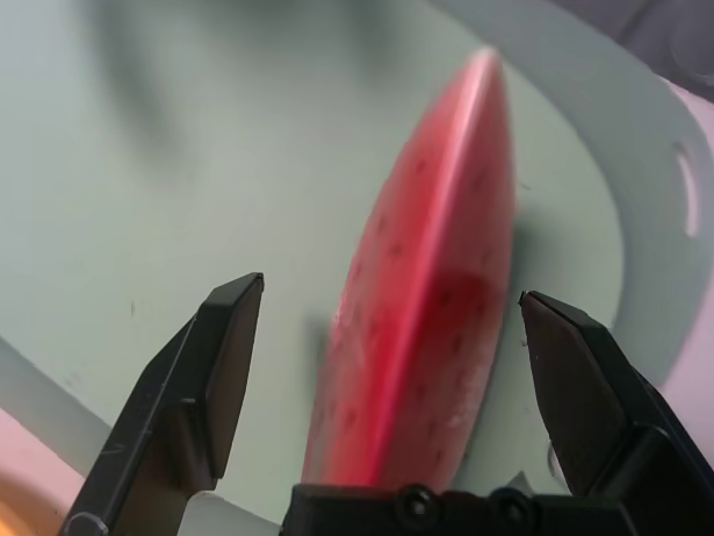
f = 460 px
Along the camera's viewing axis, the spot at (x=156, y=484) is 7.4 centimeters out.
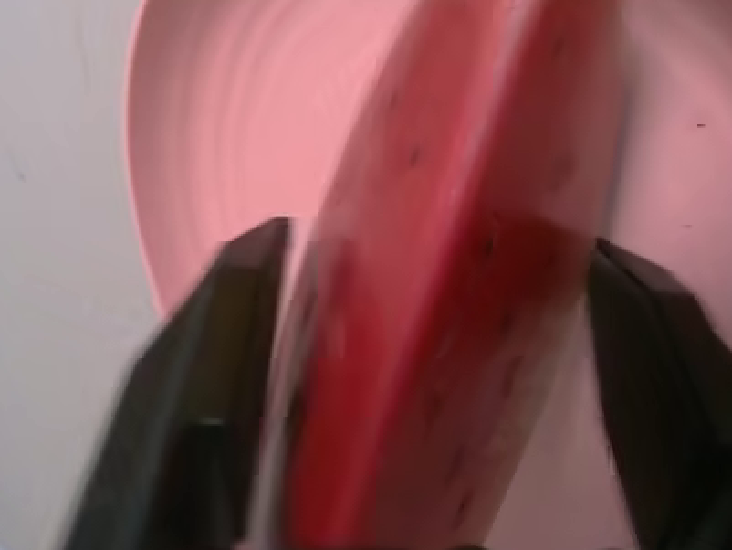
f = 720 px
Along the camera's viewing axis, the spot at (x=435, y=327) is 8.1 centimeters out.
